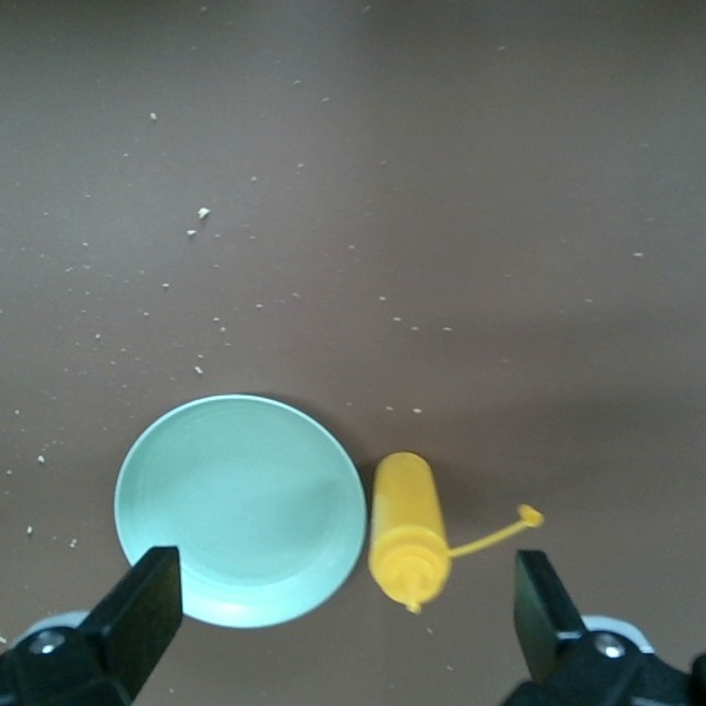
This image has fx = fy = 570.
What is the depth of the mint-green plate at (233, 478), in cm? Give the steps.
Physical size ≈ 19.7 cm
Edge pixels: (153, 425), (332, 594)
Size in pixels = √((332 − 153)² + (594 − 425)²) = 246 px
Depth = focal length × physical size / size in pixels = 570 × 19.7 / 246 = 45.6 cm
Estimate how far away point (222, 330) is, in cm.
45.1
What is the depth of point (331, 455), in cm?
45.6
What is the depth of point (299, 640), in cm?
50.0
